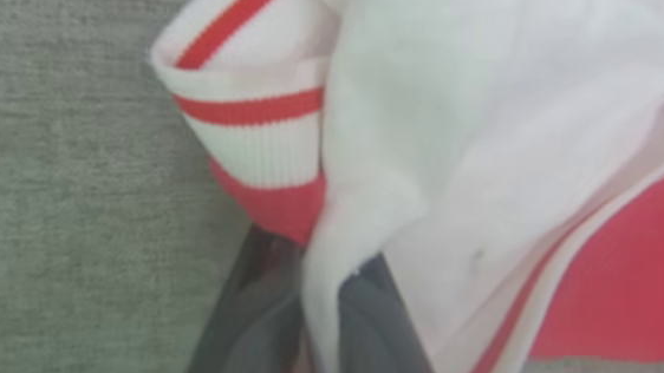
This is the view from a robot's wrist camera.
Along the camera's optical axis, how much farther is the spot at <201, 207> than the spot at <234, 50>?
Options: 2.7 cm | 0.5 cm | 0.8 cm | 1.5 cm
2.7 cm
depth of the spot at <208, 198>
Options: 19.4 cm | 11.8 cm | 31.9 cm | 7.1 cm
11.8 cm
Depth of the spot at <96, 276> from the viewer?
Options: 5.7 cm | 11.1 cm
11.1 cm
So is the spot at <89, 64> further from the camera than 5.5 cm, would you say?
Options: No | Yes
Yes
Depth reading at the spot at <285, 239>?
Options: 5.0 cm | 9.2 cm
9.2 cm
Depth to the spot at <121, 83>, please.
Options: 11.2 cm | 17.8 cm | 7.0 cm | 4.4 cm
11.2 cm
